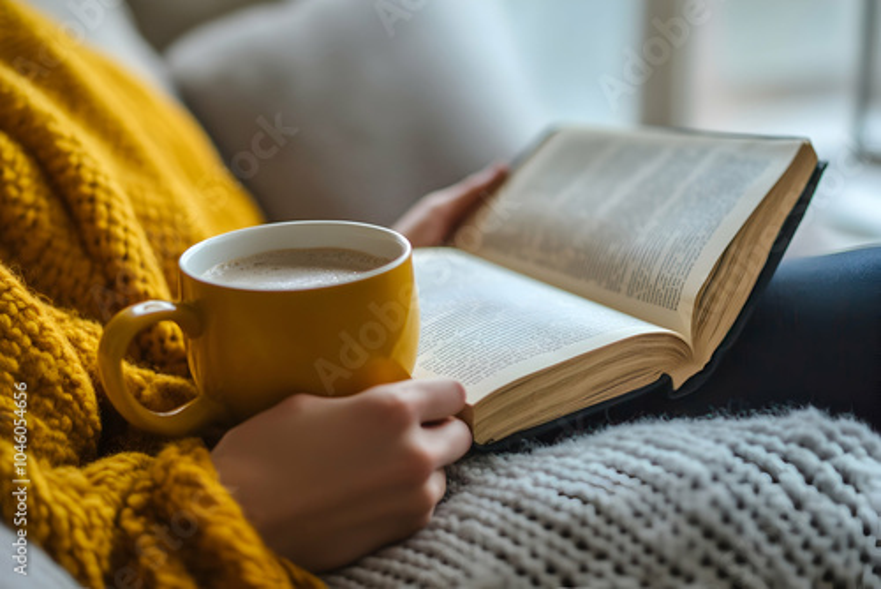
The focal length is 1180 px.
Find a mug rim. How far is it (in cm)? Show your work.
Pixel: (286, 224)
Endpoints: (178, 260), (411, 247)
Size in pixels = √((411 − 178)² + (260 − 247)²) = 233 px
Physical size ≈ 8.7 cm
Distance from the camera = focal length × physical size / size in pixels = 1180 × 8.7 / 233 = 44.1 cm
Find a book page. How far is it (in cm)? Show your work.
Pixel: (628, 216)
Endpoints: (455, 244), (790, 163)
Size in pixels = √((790 − 455)² + (244 − 163)²) = 345 px
Physical size ≈ 16.6 cm
Distance from the camera = focal length × physical size / size in pixels = 1180 × 16.6 / 345 = 56.8 cm
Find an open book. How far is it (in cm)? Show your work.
Pixel: (605, 268)
Endpoints: (414, 374), (813, 152)
Size in pixels = √((813 − 414)² + (374 − 152)²) = 457 px
Physical size ≈ 20.3 cm
Distance from the camera = focal length × physical size / size in pixels = 1180 × 20.3 / 457 = 52.4 cm
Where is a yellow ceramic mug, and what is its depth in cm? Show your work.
Pixel: (275, 327)
Endpoints: (103, 376), (413, 291)
Size in pixels = √((413 − 103)² + (376 − 291)²) = 321 px
Physical size ≈ 11.6 cm
Distance from the camera = focal length × physical size / size in pixels = 1180 × 11.6 / 321 = 42.6 cm
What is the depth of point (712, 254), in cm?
50.4
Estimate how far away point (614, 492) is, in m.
0.407
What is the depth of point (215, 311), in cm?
42.1
